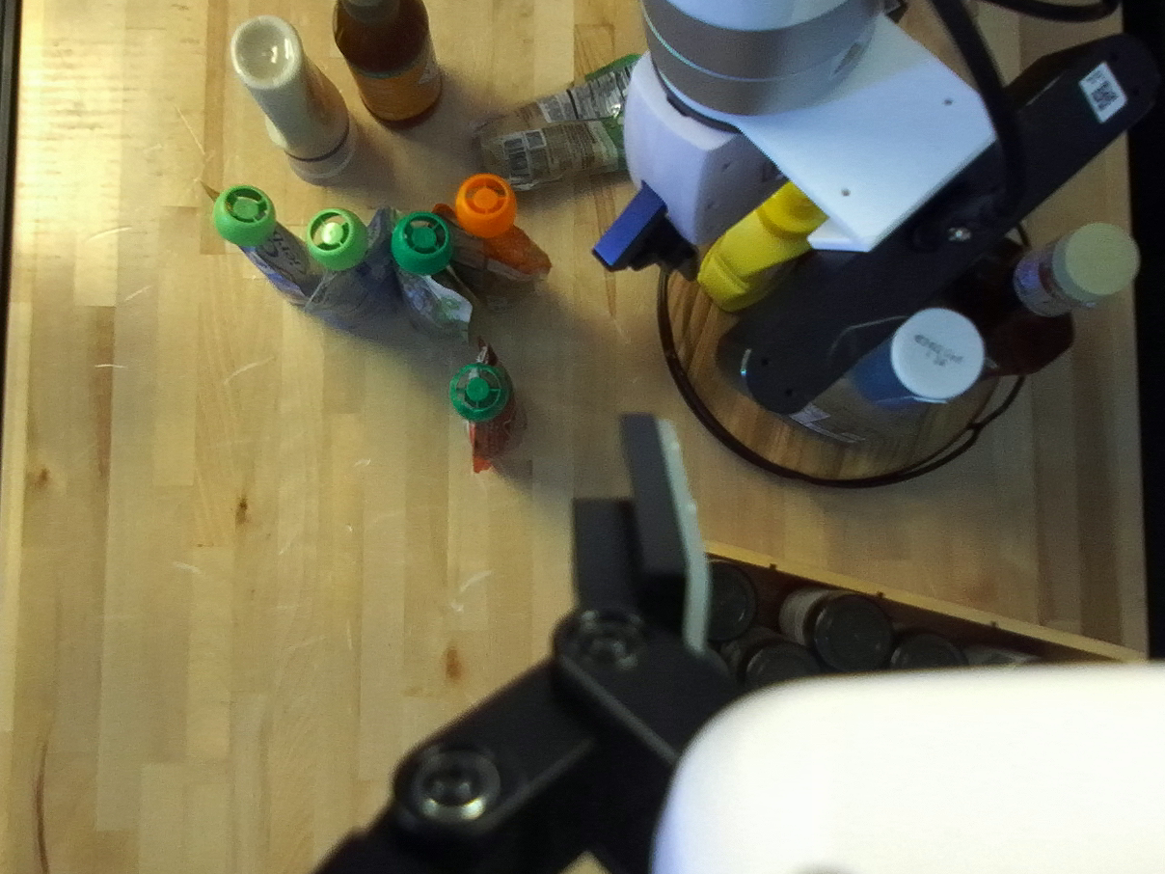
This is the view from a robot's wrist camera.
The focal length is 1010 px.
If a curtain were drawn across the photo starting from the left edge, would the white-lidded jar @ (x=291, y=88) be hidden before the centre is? Yes
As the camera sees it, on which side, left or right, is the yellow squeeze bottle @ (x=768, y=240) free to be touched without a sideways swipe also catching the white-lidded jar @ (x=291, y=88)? Right
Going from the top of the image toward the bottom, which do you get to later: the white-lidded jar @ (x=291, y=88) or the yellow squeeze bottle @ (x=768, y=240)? The yellow squeeze bottle
